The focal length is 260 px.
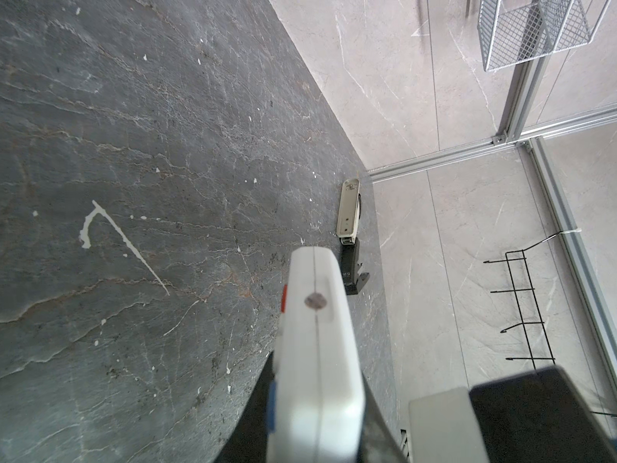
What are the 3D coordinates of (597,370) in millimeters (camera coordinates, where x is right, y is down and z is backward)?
(649, 291, -588)

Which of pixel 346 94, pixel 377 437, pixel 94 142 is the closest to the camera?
pixel 377 437

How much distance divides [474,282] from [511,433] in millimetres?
799

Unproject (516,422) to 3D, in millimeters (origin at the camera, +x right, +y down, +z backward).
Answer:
(52, 45, -67)

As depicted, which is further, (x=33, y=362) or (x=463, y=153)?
(x=463, y=153)

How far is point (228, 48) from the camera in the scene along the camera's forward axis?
276 millimetres

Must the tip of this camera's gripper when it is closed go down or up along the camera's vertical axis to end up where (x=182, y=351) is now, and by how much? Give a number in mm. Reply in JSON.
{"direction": "down", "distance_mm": 30}

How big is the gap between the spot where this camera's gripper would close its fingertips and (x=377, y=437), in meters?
0.036

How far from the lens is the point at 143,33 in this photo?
187 mm

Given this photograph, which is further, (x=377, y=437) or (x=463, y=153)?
(x=463, y=153)

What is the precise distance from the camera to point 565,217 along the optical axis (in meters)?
0.653

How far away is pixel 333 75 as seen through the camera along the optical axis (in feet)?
1.799

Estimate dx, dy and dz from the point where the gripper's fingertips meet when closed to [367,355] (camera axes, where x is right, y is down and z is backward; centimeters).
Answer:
(12.1, 19.0, -44.9)

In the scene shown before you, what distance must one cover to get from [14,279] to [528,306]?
0.904m

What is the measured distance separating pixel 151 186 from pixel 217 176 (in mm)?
64

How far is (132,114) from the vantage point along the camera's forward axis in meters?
0.172

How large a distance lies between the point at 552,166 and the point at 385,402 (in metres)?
0.727

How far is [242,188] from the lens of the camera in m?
0.264

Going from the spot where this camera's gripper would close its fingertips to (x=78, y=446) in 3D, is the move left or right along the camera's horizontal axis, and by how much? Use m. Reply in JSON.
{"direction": "left", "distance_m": 0.110}

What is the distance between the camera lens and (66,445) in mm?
127

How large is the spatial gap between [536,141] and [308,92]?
69.5 cm

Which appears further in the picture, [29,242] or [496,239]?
[496,239]

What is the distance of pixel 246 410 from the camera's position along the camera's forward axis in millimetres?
71

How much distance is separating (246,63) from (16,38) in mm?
213

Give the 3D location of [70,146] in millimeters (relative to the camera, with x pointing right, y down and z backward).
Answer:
(-129, -43, -141)

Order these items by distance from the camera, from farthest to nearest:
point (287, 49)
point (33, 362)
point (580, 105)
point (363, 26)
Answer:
point (580, 105)
point (363, 26)
point (287, 49)
point (33, 362)

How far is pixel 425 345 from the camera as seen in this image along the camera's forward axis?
0.760 m
